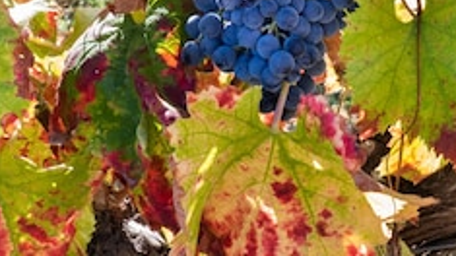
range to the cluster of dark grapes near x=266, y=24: 4.1 ft
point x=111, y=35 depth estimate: 4.6 ft
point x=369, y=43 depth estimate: 4.2 ft
